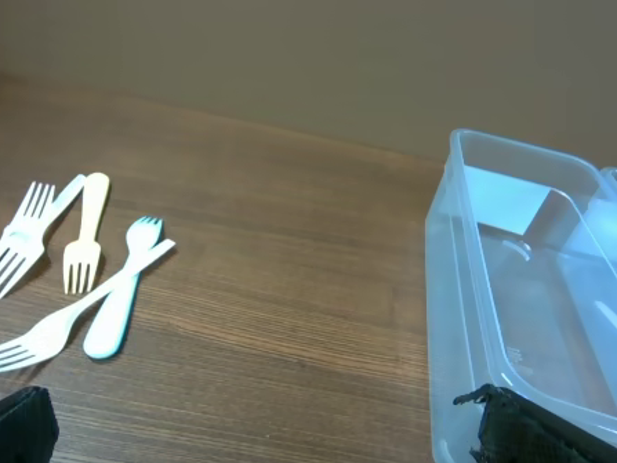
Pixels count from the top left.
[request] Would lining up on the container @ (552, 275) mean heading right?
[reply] yes
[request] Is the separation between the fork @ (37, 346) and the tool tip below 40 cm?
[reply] yes
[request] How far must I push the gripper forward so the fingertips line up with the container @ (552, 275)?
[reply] Approx. 30.3 cm.
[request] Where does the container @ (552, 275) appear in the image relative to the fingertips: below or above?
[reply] Above.
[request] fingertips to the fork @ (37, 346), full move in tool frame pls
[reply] 14.5 cm to the left / 10.5 cm down / 15.3 cm forward.
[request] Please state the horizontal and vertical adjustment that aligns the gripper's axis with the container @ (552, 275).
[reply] 27.2 cm to the right / 13.8 cm down.
